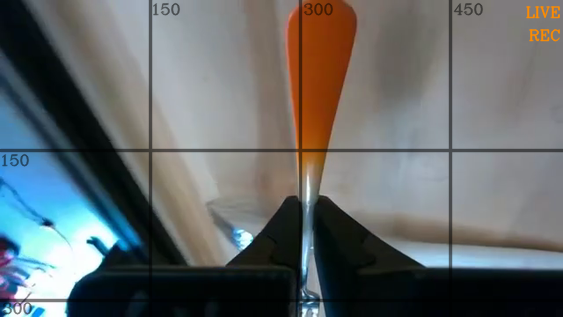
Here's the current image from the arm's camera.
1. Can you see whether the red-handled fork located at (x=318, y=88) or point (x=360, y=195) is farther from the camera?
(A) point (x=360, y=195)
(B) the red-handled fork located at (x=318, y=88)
A
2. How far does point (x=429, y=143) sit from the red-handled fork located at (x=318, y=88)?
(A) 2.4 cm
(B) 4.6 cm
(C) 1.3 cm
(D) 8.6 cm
B
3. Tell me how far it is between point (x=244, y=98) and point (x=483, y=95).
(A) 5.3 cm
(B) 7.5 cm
B
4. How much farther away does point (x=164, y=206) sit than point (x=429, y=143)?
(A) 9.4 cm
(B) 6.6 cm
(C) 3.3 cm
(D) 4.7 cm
B
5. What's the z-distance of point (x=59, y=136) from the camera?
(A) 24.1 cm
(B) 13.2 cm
B
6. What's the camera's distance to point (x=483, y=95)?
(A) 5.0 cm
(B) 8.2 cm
B
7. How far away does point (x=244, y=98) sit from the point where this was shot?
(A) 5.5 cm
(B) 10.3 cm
B
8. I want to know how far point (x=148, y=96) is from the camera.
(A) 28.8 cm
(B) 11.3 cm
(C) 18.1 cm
B
